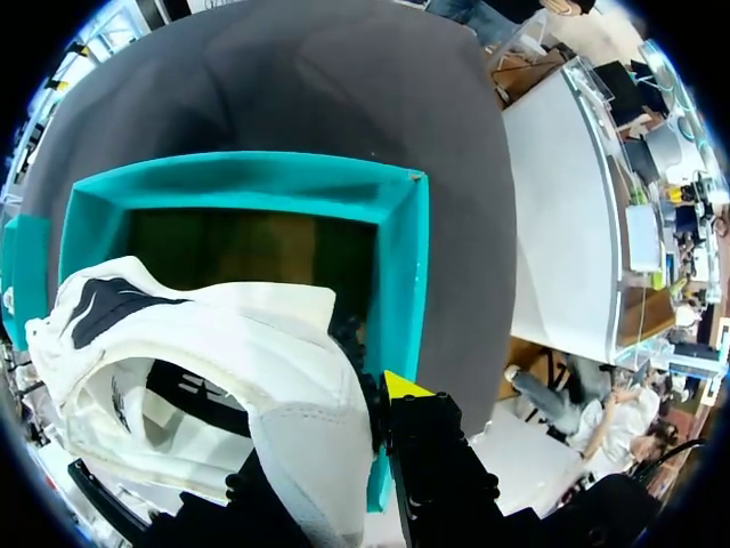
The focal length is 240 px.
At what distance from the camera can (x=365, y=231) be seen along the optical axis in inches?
11.11

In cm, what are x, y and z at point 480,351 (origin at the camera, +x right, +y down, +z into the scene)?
(17.6, 10.7, 32.1)

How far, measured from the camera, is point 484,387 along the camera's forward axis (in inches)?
12.78

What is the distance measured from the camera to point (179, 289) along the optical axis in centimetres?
24.0

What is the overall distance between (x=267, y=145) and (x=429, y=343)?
0.34 metres

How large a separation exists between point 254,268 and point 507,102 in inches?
79.34

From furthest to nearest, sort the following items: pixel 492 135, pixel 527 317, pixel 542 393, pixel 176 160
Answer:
pixel 542 393 > pixel 527 317 > pixel 492 135 > pixel 176 160

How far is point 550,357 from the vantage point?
130.5 cm

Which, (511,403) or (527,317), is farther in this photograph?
(511,403)

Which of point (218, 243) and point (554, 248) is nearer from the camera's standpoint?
point (218, 243)

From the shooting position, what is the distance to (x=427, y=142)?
30.3 cm

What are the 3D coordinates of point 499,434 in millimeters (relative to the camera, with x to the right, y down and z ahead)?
(680, 775, 884)

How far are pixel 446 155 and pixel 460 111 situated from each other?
0.371ft

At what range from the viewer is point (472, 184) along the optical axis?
1.037 ft

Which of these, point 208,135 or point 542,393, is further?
point 542,393

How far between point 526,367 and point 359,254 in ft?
5.38

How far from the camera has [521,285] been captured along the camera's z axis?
2.749 feet

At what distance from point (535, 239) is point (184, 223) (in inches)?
41.59

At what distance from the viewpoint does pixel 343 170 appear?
0.15 metres

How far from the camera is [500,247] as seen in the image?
0.33 metres

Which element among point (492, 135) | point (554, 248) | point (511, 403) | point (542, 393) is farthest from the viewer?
point (511, 403)

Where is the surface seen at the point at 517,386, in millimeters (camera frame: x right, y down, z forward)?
(979, 679, 1198)

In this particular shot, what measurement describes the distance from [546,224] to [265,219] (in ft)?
3.07
